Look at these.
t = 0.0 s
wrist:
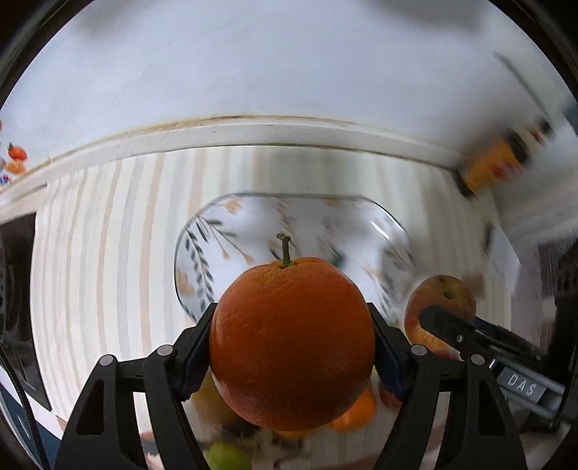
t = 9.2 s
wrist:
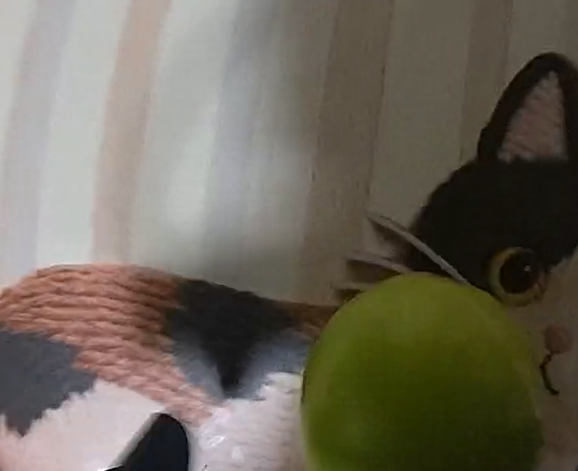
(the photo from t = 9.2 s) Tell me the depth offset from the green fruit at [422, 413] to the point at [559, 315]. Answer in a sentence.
The point at [559, 315] is farther by 3.7 centimetres.
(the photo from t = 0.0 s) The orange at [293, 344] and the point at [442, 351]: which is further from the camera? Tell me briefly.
Probably the point at [442, 351].
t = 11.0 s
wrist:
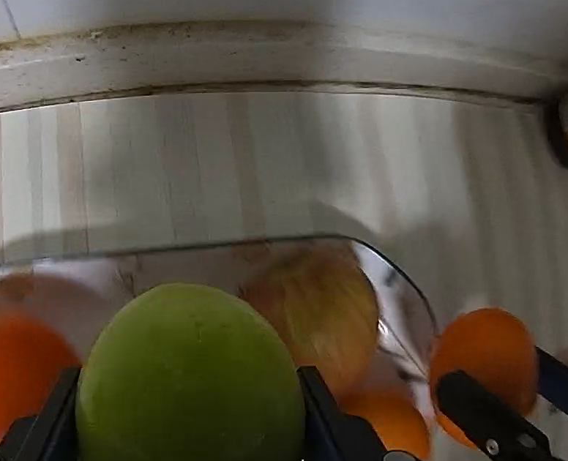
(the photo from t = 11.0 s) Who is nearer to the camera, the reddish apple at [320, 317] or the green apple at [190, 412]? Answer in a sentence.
The green apple is nearer the lens.
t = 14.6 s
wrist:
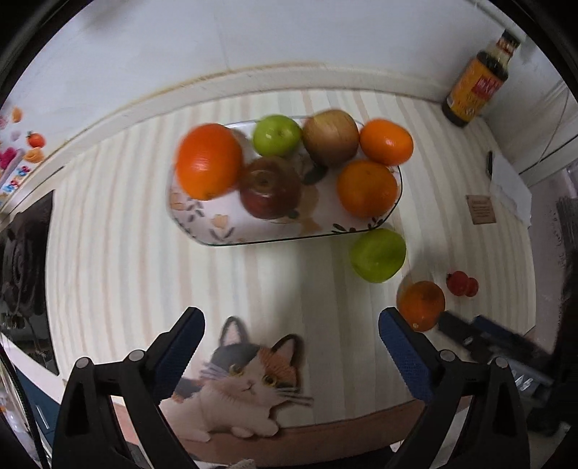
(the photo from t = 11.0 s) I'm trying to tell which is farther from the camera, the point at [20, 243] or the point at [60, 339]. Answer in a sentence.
The point at [20, 243] is farther.
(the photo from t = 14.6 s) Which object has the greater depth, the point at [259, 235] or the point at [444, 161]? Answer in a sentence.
That would be the point at [444, 161].
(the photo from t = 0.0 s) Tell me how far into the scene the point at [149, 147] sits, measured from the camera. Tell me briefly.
24.3 centimetres, roughly.
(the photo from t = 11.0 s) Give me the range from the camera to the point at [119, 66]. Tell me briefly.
Looks like 20.6 centimetres.
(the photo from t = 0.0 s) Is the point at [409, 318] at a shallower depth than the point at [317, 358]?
no
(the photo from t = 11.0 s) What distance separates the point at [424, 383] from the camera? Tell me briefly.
Somewhere near 23.5 centimetres.
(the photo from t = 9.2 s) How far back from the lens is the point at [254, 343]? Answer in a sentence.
It's roughly 14.0 centimetres from the lens.
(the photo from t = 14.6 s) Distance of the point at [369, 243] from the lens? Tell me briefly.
Maybe 20.2 centimetres.
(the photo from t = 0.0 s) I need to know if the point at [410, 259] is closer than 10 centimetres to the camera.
no
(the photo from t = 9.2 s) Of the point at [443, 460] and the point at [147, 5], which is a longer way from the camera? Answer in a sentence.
The point at [147, 5] is more distant.
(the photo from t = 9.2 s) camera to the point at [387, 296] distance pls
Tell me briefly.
Estimated at 10.3 centimetres.
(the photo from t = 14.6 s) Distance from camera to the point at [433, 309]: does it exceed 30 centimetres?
no
